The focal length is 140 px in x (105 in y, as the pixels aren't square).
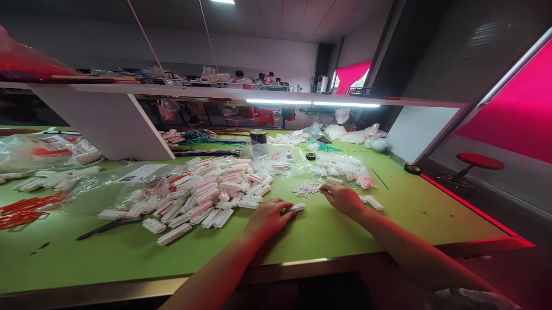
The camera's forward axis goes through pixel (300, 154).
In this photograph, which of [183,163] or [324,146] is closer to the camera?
[183,163]

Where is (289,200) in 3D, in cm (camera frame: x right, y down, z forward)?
(-3.2, 18.5, 42.7)

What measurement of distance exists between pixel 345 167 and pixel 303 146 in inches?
11.61

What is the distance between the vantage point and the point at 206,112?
293.5cm

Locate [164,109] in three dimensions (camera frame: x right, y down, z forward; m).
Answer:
(-1.874, -0.824, 1.933)

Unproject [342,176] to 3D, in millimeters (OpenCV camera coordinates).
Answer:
(168, 116, 556)

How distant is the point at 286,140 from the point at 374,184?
0.509 meters

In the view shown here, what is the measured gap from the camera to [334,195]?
0.360 meters

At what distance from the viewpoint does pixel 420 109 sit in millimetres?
635

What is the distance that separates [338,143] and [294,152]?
36.3cm

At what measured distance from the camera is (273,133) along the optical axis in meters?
0.979

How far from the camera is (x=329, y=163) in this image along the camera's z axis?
538 mm

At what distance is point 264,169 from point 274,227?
255 millimetres

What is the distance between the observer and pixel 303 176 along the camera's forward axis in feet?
1.707

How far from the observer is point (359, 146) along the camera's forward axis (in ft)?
2.778

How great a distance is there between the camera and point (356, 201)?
1.116 feet

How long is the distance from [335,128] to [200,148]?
793 millimetres

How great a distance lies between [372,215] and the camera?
1.030 feet

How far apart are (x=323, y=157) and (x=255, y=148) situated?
29.1 cm
